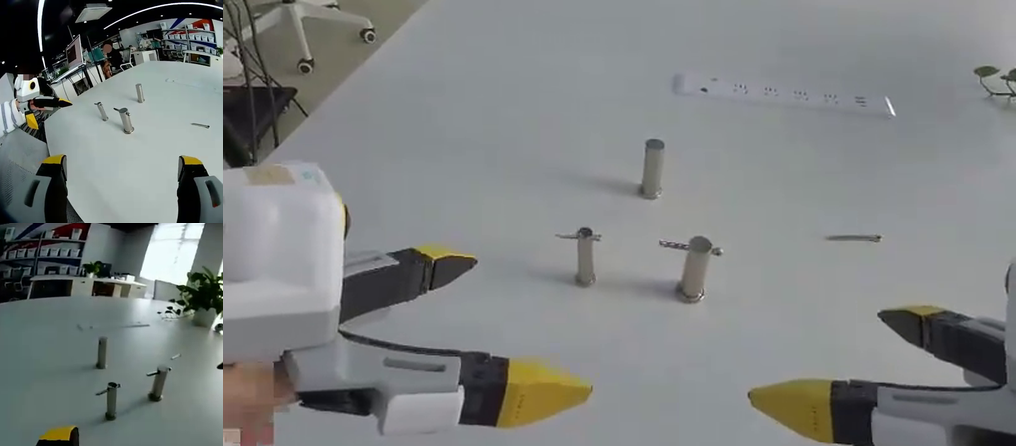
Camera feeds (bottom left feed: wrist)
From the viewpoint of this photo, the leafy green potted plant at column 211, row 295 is 75.0cm away.
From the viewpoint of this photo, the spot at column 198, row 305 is 75.9cm away.
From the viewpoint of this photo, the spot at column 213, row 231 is 211.0cm away.
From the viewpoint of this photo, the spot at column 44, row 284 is 423.5cm away.
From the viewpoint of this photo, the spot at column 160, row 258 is 356.7cm away.
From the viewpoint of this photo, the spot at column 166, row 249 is 338.5cm away.
